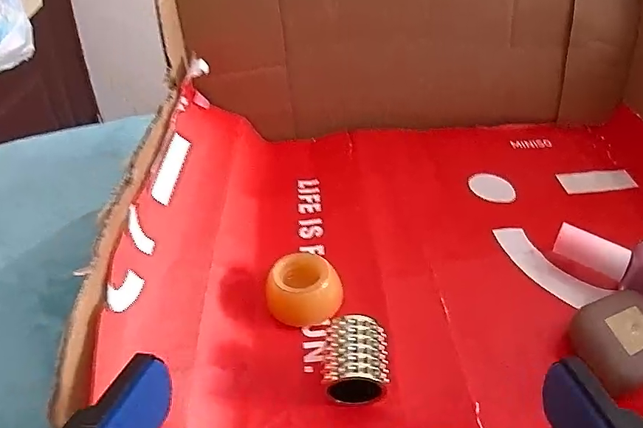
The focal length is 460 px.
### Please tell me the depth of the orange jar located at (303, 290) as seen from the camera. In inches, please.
Approx. 8.0 inches.

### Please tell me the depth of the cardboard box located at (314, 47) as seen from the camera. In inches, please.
Approx. 11.6 inches.

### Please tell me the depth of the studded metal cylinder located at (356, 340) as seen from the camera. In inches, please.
Approx. 7.0 inches.

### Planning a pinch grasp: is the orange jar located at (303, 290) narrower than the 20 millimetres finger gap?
No.

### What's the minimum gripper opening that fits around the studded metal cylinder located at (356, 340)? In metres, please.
Approx. 0.024 metres.

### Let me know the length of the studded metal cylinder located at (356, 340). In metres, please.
Approx. 0.037 metres.

